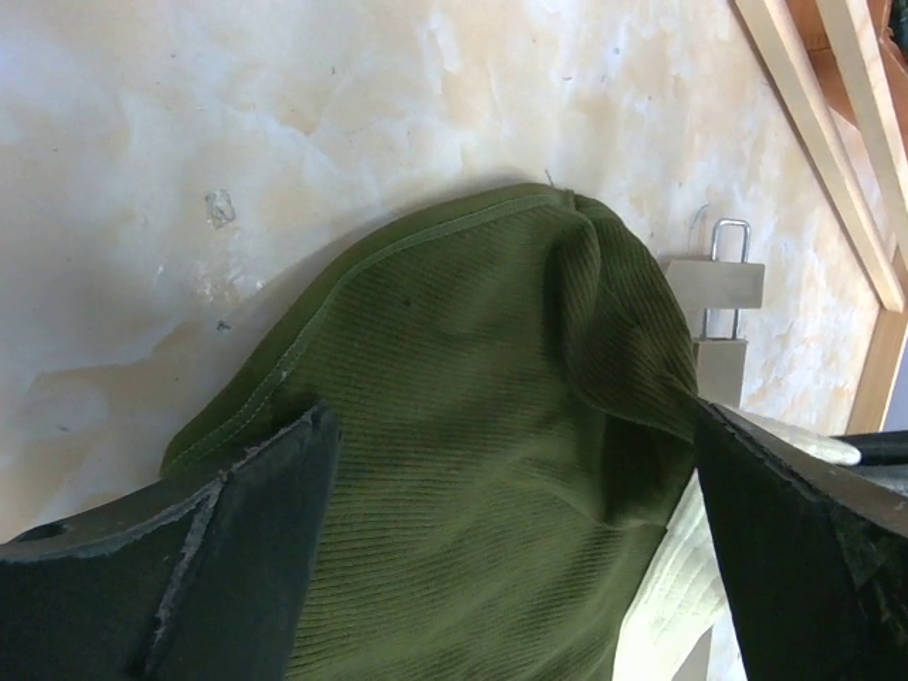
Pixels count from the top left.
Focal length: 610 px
What forward advance puts the fingertips level with the cloth located at column 484, row 336, in cm? Roughly is fine. -> 3 cm
